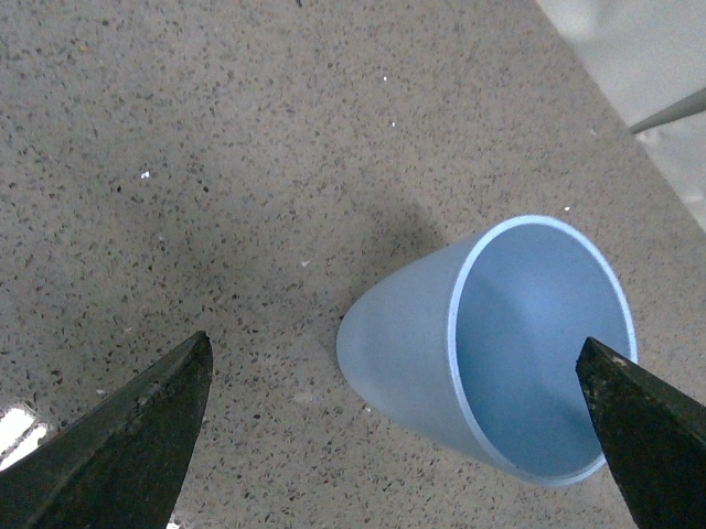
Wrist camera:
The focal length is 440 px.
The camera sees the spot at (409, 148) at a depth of 25.2 centimeters.
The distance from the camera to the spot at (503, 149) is 28.8 centimeters.
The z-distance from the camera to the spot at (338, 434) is 20.4 centimeters.
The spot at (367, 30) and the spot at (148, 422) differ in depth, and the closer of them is the spot at (148, 422).
